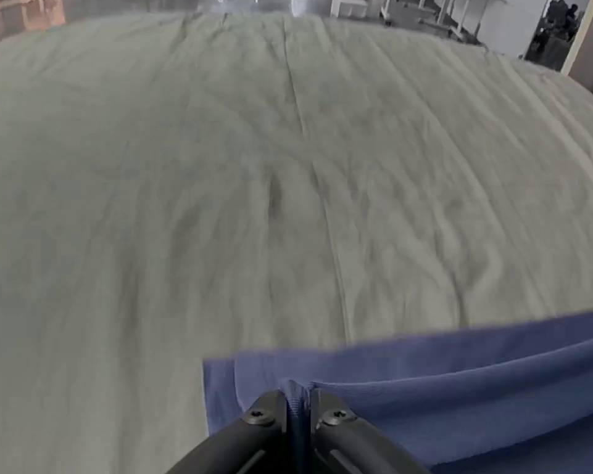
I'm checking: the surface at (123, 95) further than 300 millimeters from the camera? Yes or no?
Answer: Yes
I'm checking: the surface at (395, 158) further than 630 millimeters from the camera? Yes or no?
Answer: No
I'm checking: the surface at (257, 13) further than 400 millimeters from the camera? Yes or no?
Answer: Yes
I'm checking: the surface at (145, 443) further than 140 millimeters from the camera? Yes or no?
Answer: Yes
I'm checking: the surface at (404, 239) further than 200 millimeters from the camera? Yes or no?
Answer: Yes
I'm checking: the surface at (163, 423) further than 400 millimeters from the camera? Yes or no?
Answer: No
